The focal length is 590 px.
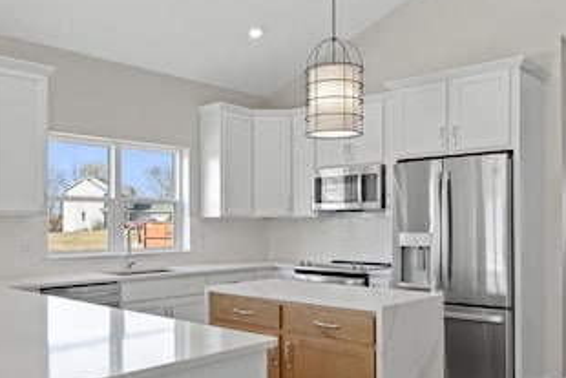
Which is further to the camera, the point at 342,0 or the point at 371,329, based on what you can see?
the point at 342,0

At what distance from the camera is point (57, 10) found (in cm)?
424

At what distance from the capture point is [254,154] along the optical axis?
5873 millimetres

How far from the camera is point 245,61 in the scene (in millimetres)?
5713

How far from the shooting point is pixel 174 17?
4.75 m

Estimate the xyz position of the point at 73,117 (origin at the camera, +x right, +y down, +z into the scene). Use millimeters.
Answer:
(-1707, -576, 4729)

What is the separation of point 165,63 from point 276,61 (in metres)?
1.15

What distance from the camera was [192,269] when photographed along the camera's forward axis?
5015 mm

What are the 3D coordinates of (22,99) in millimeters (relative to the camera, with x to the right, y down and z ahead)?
(-1795, -613, 3985)

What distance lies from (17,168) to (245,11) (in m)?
2.25

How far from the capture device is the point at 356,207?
529cm

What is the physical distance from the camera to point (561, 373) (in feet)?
14.8

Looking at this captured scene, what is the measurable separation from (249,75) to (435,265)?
107 inches

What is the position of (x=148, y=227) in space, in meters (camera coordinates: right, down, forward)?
(-1.25, 0.36, 5.36)

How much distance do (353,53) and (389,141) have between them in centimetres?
124

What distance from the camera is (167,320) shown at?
2279mm

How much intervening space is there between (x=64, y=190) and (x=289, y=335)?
8.50 ft

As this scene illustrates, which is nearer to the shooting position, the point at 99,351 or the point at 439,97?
the point at 99,351

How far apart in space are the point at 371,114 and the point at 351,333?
283 centimetres

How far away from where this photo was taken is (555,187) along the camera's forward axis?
15.1ft

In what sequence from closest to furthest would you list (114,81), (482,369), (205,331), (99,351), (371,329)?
(99,351)
(205,331)
(371,329)
(482,369)
(114,81)

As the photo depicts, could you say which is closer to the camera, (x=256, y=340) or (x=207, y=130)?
(x=256, y=340)

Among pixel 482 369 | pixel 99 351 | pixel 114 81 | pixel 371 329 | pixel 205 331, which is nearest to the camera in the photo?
pixel 99 351
